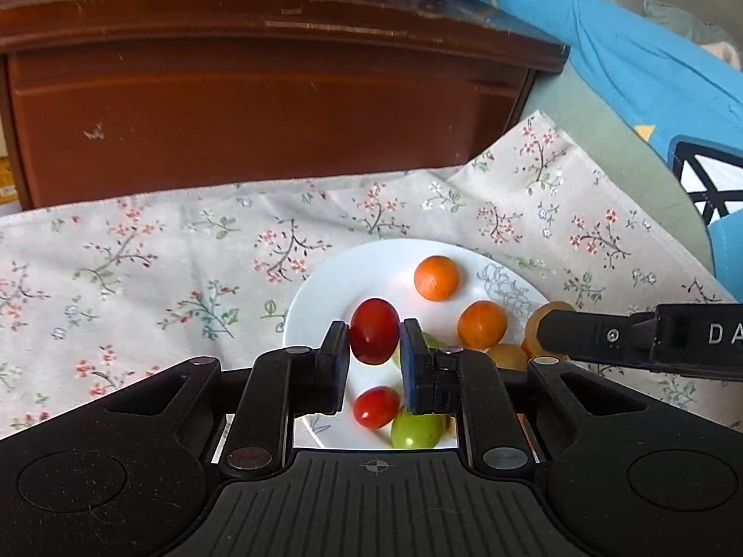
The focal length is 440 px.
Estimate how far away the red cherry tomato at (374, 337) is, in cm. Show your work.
True size: about 2.3 cm
Edge pixels: (374, 298), (374, 364)
Apparent size = 364 - 298 = 66 px
Distance = focal length * true size / apparent size = 440 * 2.3 / 66 = 15.3 cm
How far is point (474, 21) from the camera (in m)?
0.311
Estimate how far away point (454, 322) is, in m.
0.295
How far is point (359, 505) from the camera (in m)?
0.051
